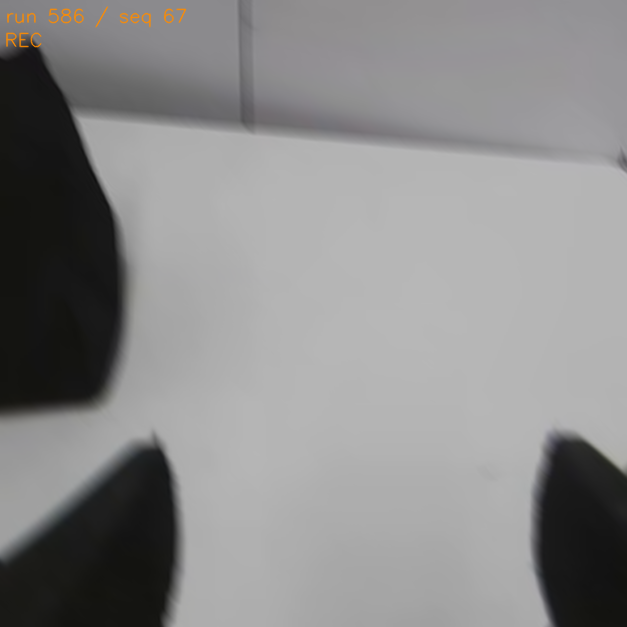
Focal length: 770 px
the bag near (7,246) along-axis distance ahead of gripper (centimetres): 31.7
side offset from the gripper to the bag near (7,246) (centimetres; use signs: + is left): 18.9
